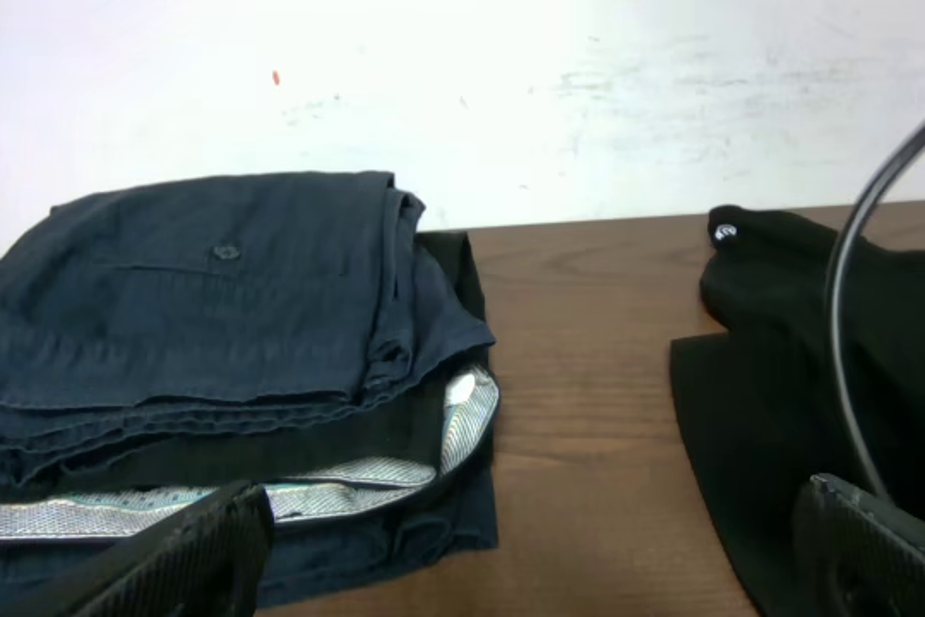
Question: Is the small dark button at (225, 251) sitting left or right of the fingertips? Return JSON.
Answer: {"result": "left"}

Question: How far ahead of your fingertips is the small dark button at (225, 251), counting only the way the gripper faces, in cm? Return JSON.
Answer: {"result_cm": 23.2}

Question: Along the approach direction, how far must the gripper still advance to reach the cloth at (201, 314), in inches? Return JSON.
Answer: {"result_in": 7.4}

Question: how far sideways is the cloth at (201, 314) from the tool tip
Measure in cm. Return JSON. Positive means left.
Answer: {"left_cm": 17.5}

